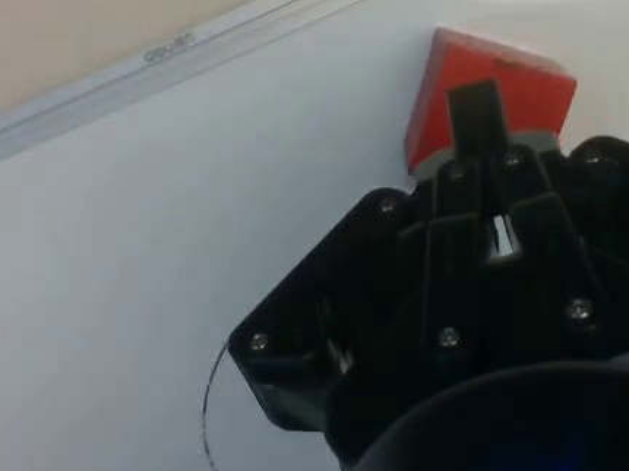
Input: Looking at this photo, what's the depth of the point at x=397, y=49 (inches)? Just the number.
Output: 13.9
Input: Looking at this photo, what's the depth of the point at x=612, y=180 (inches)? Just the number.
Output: 7.0
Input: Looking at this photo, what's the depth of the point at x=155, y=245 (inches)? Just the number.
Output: 15.5
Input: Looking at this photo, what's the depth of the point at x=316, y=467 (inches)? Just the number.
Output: 17.0
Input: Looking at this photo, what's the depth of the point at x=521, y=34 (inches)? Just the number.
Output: 13.6
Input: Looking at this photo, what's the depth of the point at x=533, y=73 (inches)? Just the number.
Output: 12.7
